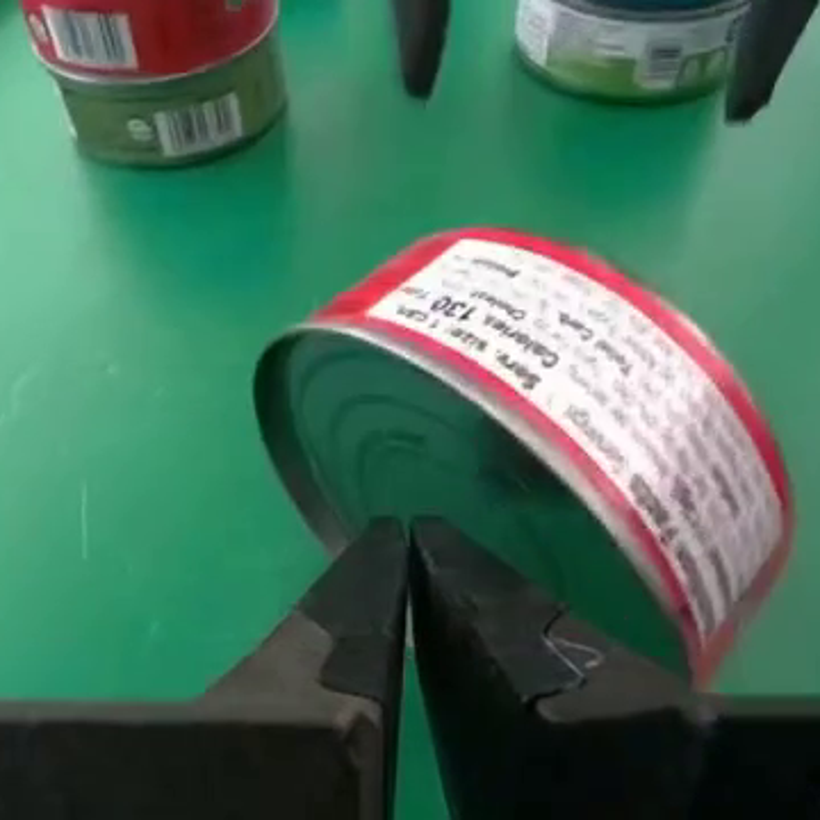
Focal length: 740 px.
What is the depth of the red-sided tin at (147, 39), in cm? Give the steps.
Actual size ~ 7.2 cm
Opposite edges: (33, 39), (260, 39)
Apparent size = 260 - 33 = 227 px
Distance from the camera = focal length * actual size / apparent size = 740 * 7.2 / 227 = 23.5 cm
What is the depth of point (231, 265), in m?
0.226
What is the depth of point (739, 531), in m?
0.088
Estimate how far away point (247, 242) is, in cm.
23.2
